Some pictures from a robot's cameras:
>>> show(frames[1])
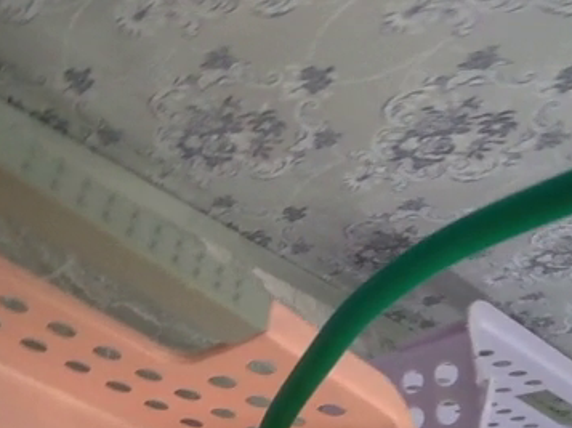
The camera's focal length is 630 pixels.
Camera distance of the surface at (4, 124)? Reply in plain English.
Approximately 119 mm.
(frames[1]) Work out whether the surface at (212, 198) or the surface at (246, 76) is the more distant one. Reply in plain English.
The surface at (212, 198) is more distant.
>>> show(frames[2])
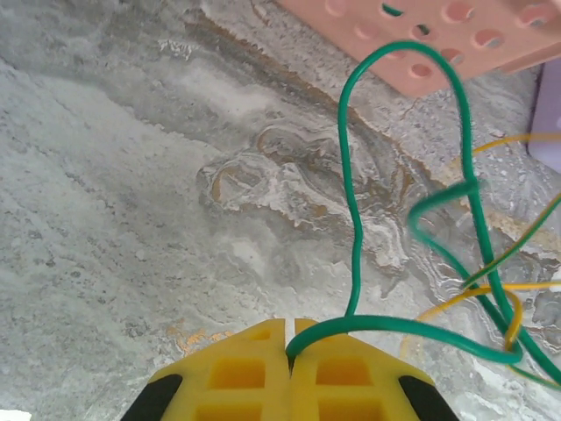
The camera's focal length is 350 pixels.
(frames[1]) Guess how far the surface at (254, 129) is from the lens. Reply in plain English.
248 mm or so.
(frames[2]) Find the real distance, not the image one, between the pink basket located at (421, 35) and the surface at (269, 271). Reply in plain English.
Approximately 105 mm.
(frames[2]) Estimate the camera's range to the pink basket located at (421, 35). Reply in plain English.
Depth: 122 mm.
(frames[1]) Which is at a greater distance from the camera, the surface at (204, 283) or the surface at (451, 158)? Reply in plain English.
The surface at (451, 158) is further.
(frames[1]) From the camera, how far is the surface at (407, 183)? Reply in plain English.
273 mm.
